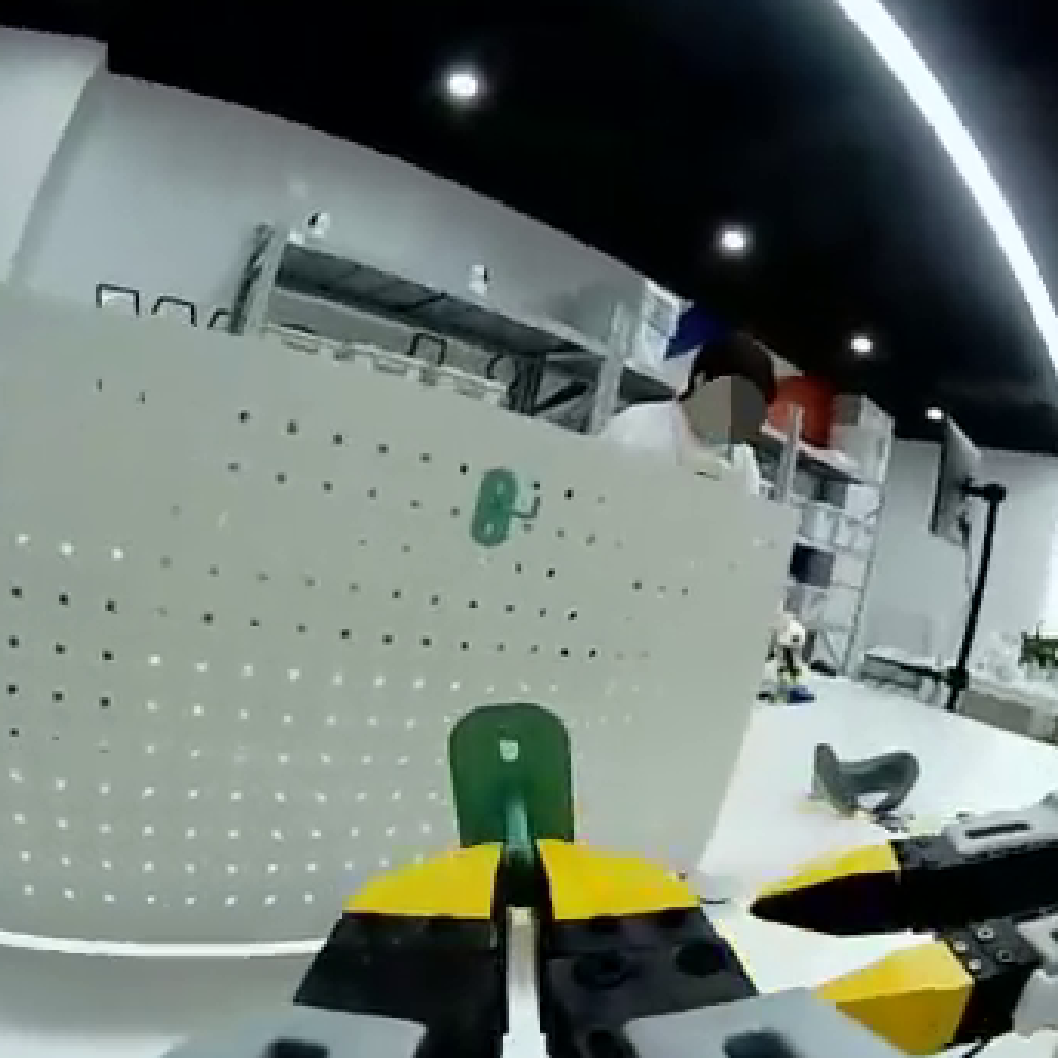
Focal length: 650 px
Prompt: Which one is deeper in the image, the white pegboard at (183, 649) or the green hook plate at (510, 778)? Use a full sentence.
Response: Of the green hook plate at (510, 778) and the white pegboard at (183, 649), the one with the larger depth is the white pegboard.

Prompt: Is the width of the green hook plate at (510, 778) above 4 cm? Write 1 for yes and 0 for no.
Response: 0

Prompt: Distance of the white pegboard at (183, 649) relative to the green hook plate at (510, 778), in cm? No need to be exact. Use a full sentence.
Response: Measured in 3D, the distance from the green hook plate at (510, 778) to the white pegboard at (183, 649) is 24 cm.

